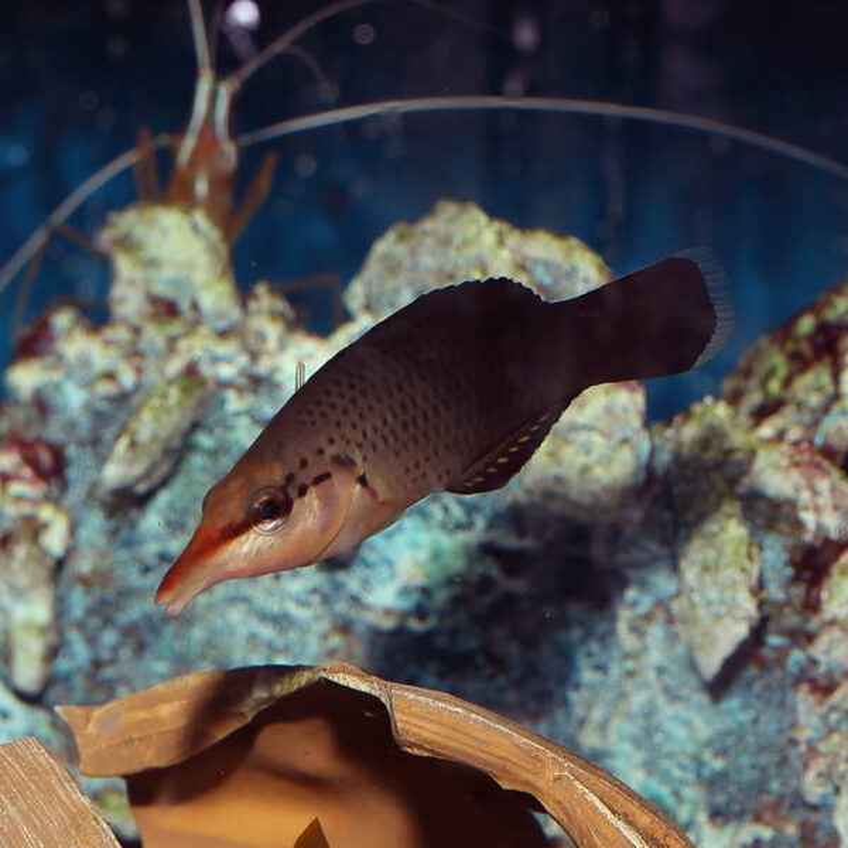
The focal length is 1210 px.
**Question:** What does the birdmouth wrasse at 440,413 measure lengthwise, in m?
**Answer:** 0.125 meters or so.

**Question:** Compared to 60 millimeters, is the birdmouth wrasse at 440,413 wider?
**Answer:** Nope

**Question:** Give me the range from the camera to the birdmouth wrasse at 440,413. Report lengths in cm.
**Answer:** Roughly 23.3 centimeters from the viewpoint.

